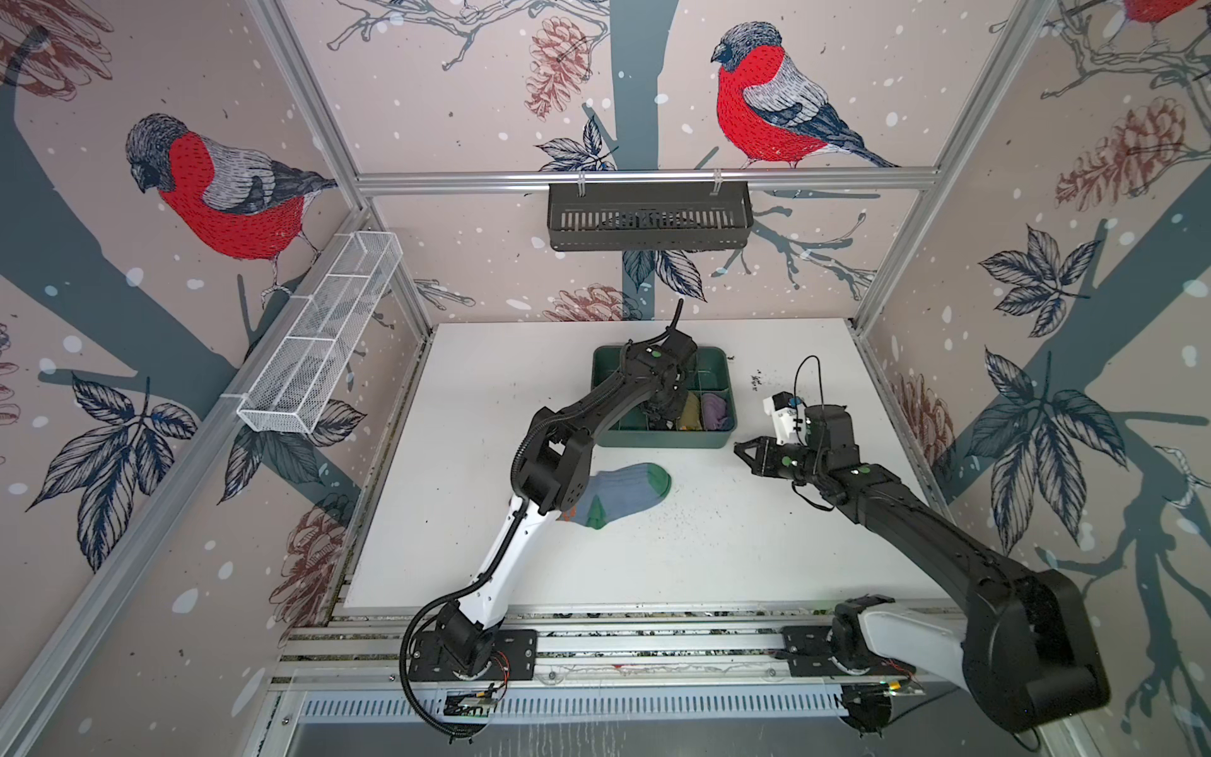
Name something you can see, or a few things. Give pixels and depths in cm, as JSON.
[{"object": "black hanging wire basket", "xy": [600, 221], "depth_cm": 107.3}, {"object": "aluminium frame back bar", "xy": [924, 181], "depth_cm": 91.9}]
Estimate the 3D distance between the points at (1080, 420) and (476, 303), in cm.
120.9
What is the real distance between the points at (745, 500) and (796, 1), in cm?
147.1
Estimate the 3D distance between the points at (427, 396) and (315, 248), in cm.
39.4
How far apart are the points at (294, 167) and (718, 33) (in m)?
0.768
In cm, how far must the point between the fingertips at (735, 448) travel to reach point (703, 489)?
13.1
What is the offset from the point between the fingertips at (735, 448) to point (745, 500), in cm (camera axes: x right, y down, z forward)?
3.4, 11.5, 6.0
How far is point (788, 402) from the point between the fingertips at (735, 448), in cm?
13.8
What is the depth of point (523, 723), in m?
0.686
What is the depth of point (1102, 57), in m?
0.627
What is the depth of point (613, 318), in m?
1.251
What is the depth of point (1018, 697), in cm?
39.9
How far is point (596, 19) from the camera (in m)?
0.766
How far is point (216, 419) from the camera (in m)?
0.615
